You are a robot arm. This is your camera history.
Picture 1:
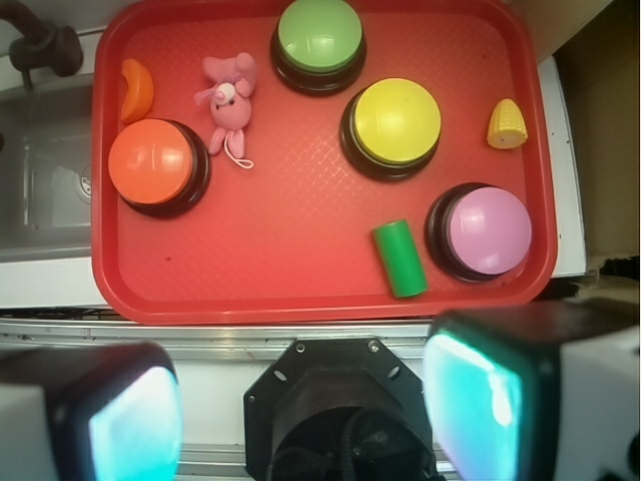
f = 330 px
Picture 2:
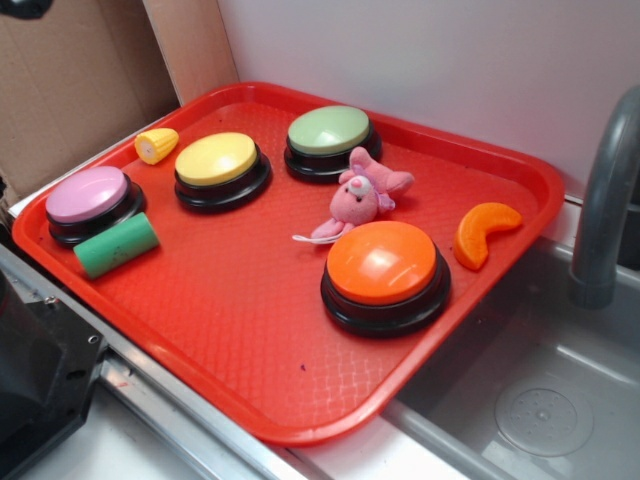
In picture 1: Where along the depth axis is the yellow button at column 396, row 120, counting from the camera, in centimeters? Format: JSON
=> {"answer_cm": 26.0}
